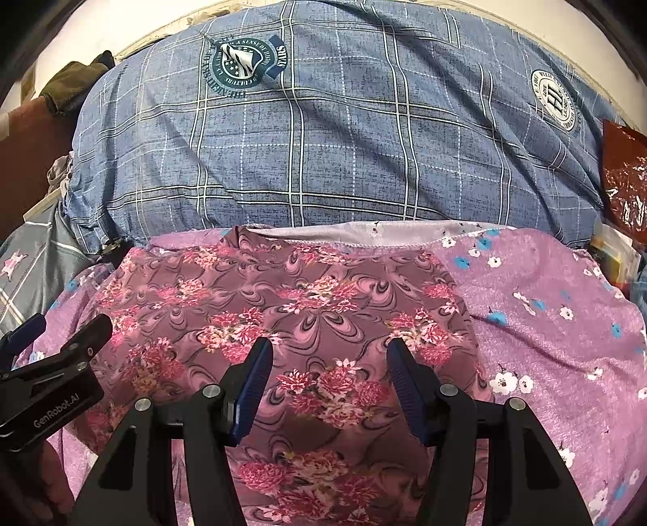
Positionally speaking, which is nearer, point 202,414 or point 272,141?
point 202,414

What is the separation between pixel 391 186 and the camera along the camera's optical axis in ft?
0.99

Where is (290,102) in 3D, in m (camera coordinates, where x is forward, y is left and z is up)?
(0.268, 0.050, 0.232)

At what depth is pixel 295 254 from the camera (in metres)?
0.28

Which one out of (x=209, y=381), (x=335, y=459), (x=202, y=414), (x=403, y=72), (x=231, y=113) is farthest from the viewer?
(x=231, y=113)

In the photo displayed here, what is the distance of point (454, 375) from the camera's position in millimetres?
152

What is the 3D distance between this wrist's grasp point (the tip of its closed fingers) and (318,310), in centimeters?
8.0

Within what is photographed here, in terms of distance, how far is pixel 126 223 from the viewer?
33.3cm

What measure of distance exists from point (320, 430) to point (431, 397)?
0.295ft

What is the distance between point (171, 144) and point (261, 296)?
0.30 m

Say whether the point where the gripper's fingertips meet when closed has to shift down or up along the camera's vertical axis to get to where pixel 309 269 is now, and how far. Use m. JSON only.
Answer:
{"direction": "up", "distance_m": 0.045}

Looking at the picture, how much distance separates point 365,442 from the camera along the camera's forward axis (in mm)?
123

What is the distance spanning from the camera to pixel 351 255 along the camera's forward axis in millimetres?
280

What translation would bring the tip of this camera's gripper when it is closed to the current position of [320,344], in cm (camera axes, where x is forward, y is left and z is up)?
(5.1, 0.6, -1.3)

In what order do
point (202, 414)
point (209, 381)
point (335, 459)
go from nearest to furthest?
point (202, 414), point (335, 459), point (209, 381)

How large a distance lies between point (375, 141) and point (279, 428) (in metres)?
0.31

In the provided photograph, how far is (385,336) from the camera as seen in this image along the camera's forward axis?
0.18 metres

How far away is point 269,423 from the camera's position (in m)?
0.14

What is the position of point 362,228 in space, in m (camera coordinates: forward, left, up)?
(0.320, -0.045, 0.064)

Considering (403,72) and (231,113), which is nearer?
(403,72)

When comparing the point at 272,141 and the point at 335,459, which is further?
the point at 272,141

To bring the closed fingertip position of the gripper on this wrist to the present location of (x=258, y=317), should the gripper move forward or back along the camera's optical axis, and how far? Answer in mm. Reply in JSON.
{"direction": "forward", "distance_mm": 76}

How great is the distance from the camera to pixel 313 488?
9.8 cm

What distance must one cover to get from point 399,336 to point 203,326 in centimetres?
16.2

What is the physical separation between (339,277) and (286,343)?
0.09 m

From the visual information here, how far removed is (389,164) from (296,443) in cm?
30.7

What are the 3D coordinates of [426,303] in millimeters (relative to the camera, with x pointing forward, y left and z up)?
(214, -90, -24)
